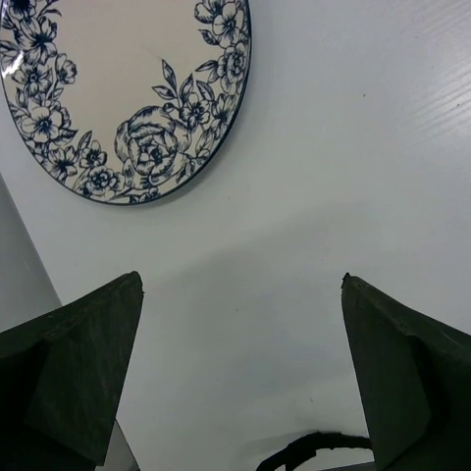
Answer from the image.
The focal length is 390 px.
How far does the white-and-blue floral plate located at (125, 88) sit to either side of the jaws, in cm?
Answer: left by 9.5
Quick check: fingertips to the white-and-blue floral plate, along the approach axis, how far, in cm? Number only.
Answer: 19.6
